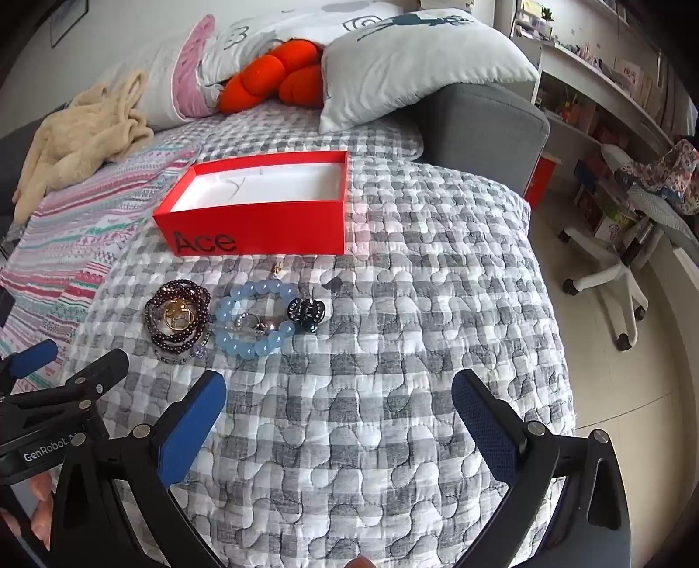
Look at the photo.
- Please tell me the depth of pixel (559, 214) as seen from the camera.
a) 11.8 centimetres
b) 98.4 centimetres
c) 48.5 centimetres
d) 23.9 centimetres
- b
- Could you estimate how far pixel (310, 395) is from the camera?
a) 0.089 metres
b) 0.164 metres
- b
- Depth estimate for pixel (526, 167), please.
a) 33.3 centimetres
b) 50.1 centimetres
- a
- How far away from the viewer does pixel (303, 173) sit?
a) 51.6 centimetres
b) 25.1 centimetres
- b
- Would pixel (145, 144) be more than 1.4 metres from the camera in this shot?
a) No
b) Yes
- a
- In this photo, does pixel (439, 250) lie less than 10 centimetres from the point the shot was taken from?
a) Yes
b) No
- b
